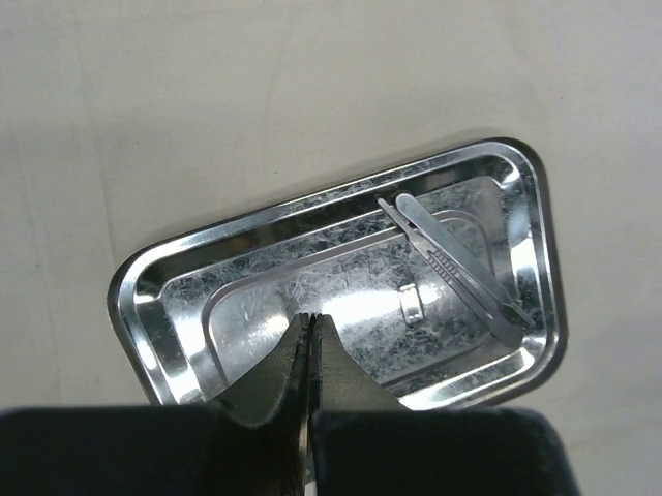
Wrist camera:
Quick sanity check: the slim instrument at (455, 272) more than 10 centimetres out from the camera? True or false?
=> true
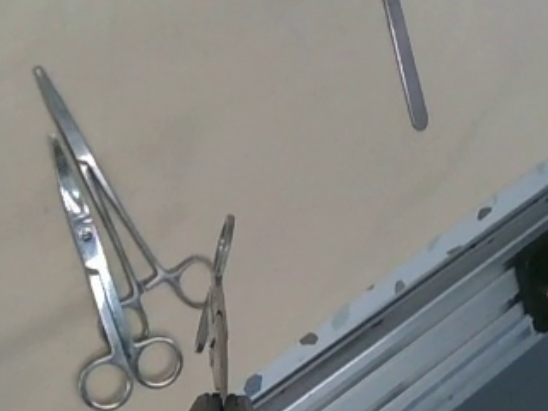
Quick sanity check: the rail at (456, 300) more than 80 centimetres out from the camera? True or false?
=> false
